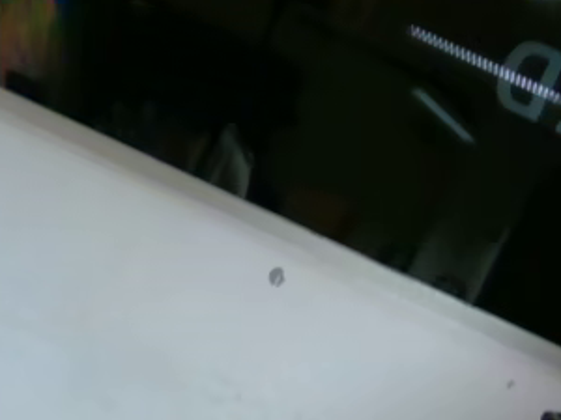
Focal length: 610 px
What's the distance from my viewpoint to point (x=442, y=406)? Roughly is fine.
67 cm

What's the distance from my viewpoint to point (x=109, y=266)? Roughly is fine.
66 cm

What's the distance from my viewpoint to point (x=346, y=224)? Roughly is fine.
66 cm

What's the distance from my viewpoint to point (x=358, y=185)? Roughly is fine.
66 cm

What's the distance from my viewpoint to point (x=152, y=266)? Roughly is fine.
66 cm

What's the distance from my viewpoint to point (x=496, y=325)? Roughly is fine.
67 cm

